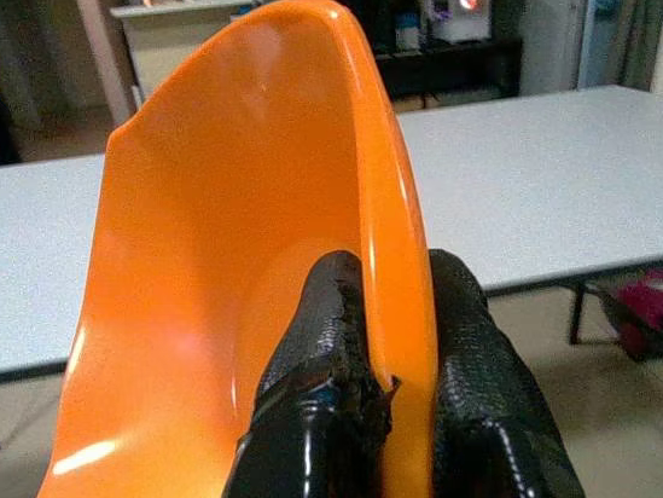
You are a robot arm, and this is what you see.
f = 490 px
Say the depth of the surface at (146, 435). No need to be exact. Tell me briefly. Around 19 centimetres.
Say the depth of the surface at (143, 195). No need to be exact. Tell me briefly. Around 19 centimetres.
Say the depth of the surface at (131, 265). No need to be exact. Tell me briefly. Around 20 centimetres.
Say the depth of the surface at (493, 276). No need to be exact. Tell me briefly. Around 43 centimetres.
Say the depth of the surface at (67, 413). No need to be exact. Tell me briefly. Around 19 centimetres.
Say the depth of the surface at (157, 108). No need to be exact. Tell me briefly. Around 17 centimetres.
